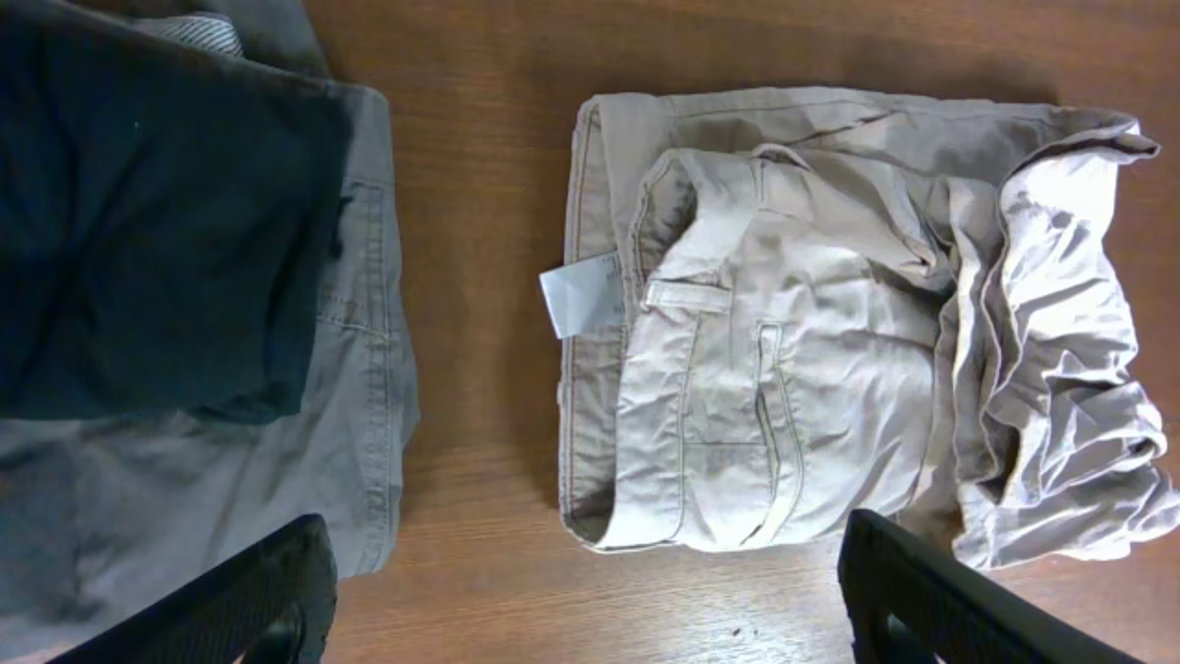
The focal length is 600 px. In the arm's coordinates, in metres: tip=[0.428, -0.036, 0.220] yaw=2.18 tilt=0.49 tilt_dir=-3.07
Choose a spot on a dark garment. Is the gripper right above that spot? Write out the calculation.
Dark garment: at (150, 220)
Where the gripper would land: (475, 378)
Error right in the image ~ -0.116 m
Error up in the image ~ 0.066 m
Image right, in the arm's axes = (cos(yaw), sin(yaw)) = (cos(2.18), sin(2.18)) = (-0.572, 0.820)
Image up, in the arm's axes = (-sin(yaw), cos(yaw)) = (-0.820, -0.572)
Move = error right * image right + error up * image up = -0.116 * (-0.572, 0.820) + 0.066 * (-0.820, -0.572) = (0.012, -0.133) m
New position = tip + move = (0.428, -0.036) + (0.012, -0.133) = (0.440, -0.169) m
Length of the move = sqrt(0.012**2 + (-0.133)**2) = 0.134 m
Lined up (within 0.02 m)? 0.134 >= 0.02, so no
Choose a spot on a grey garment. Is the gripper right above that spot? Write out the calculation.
Grey garment: at (185, 498)
Where the gripper would land: (475, 378)
Error right in the image ~ -0.115 m
Error up in the image ~ -0.038 m
Image right, in the arm's axes = (cos(yaw), sin(yaw)) = (cos(2.18), sin(2.18)) = (-0.572, 0.820)
Image up, in the arm's axes = (-sin(yaw), cos(yaw)) = (-0.820, -0.572)
Move = error right * image right + error up * image up = -0.115 * (-0.572, 0.820) + (-0.038) * (-0.820, -0.572) = (0.097, -0.073) m
New position = tip + move = (0.428, -0.036) + (0.097, -0.073) = (0.525, -0.109) m
Length of the move = sqrt(0.097**2 + (-0.073)**2) = 0.121 m
Lined up (within 0.02 m)? 0.121 >= 0.02, so no
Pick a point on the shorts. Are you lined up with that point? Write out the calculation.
Shorts: at (832, 332)
Where the gripper would land: (475, 378)
Error right in the image ~ 0.199 m
Error up in the image ~ 0.026 m
Image right, in the arm's axes = (cos(yaw), sin(yaw)) = (cos(2.18), sin(2.18)) = (-0.572, 0.820)
Image up, in the arm's axes = (-sin(yaw), cos(yaw)) = (-0.820, -0.572)
Move = error right * image right + error up * image up = 0.199 * (-0.572, 0.820) + 0.026 * (-0.820, -0.572) = (-0.135, 0.148) m
New position = tip + move = (0.428, -0.036) + (-0.135, 0.148) = (0.293, 0.112) m
Length of the move = sqrt((-0.135)**2 + 0.148**2) = 0.200 m
Lined up (within 0.02 m)? 0.200 >= 0.02, so no
